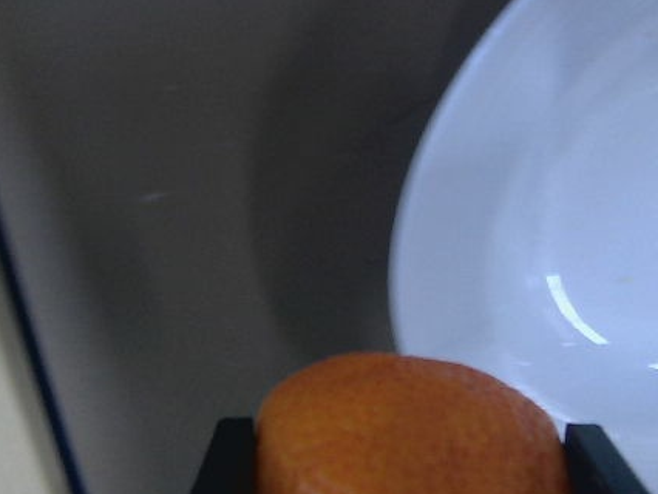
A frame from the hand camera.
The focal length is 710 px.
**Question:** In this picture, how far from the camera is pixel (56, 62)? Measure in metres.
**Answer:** 0.191 metres

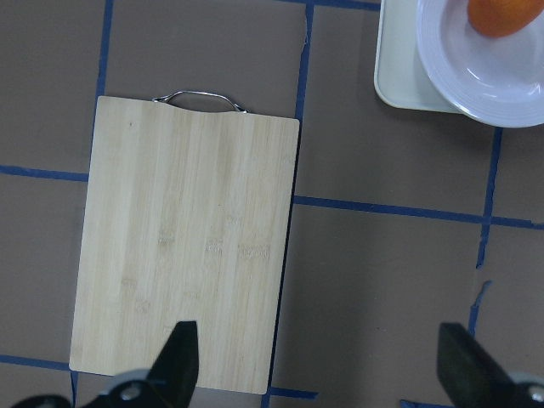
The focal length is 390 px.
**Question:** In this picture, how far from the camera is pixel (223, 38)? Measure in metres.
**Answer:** 0.471 metres

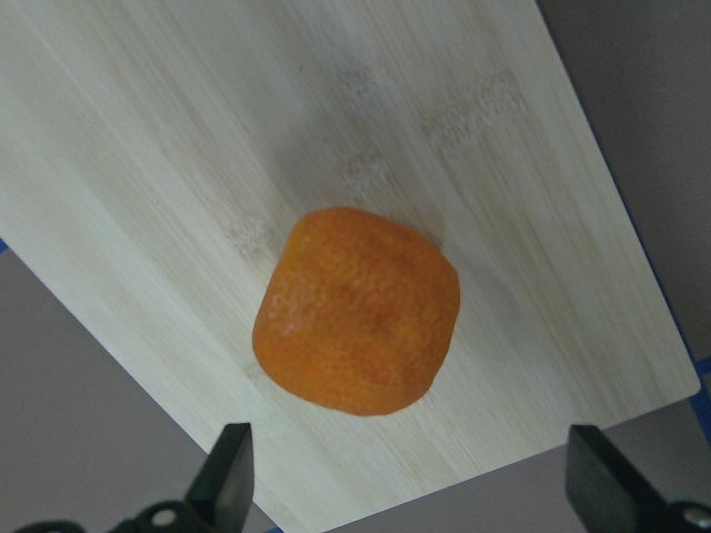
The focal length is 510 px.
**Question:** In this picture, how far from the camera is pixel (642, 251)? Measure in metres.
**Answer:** 0.205 metres

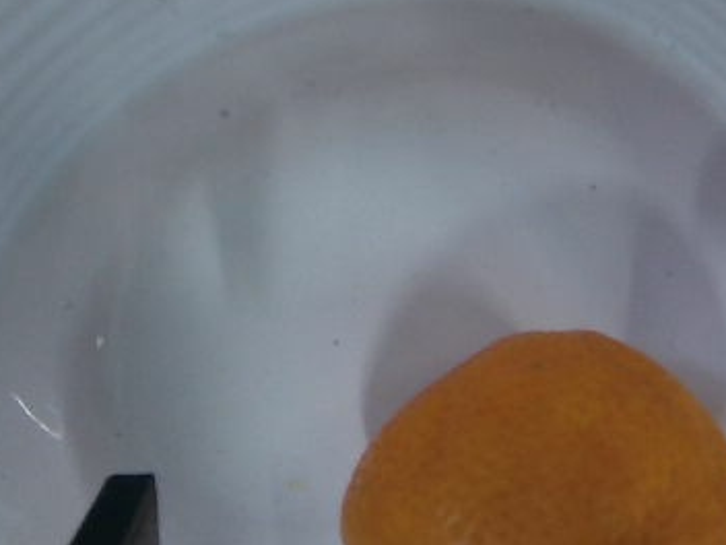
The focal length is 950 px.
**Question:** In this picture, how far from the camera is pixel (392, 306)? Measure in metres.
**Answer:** 0.215 metres

